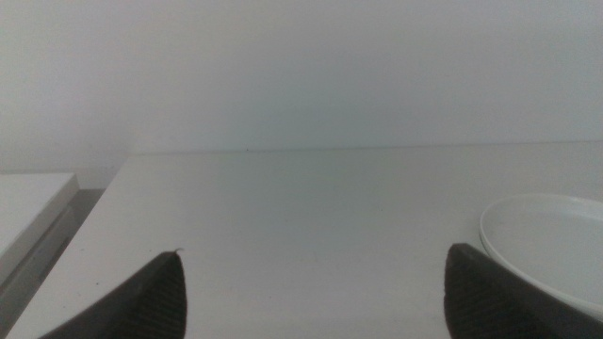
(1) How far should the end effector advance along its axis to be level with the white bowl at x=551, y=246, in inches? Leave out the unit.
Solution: 10.1
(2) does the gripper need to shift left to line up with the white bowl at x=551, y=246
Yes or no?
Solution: no
